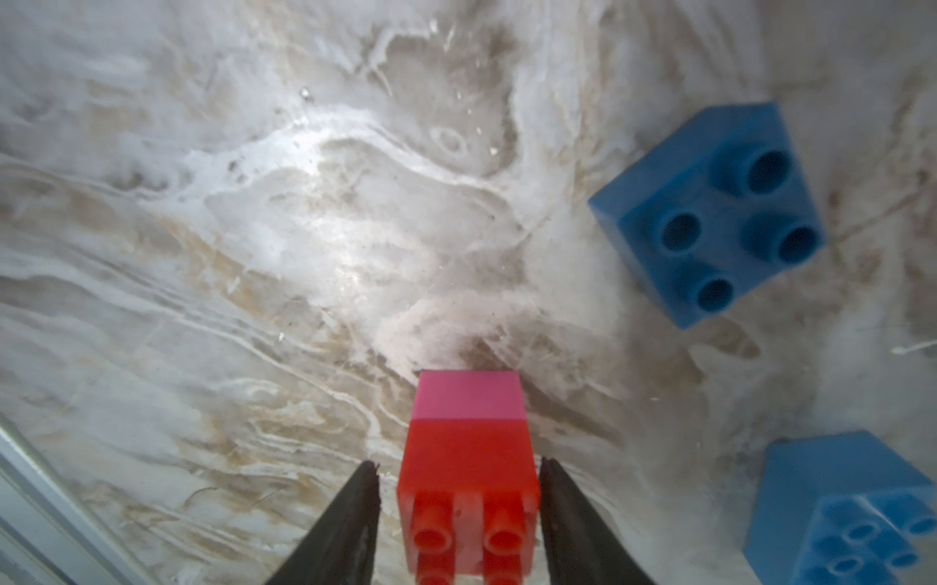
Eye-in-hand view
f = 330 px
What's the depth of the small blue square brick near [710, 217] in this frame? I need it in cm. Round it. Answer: Depth: 7 cm.
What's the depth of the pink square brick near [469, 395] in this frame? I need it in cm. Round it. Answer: Depth: 10 cm.
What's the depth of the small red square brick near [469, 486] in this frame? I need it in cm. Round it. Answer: Depth: 8 cm.
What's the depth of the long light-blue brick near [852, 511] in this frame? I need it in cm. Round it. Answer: Depth: 10 cm.
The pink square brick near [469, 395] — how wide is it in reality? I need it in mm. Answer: It measures about 15 mm.
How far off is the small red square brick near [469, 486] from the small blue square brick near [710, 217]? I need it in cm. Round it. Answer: approx 7 cm
